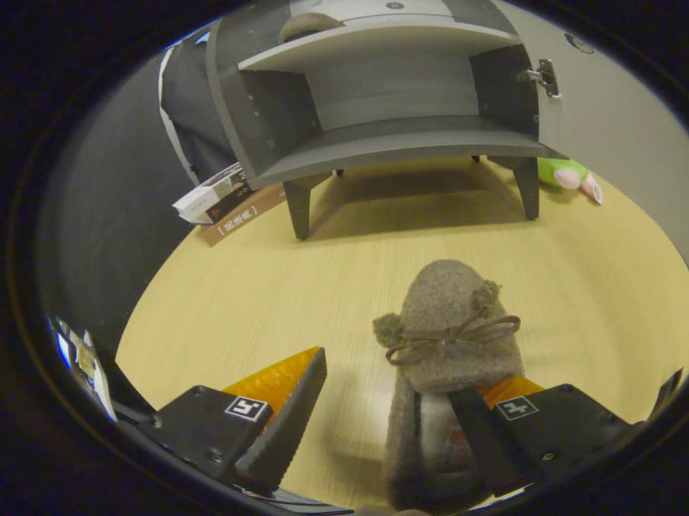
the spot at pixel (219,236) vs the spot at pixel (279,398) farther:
spot at pixel (219,236)
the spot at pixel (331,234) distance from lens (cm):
35.1
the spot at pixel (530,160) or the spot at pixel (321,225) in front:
spot at pixel (530,160)
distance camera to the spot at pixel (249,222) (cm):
47.8
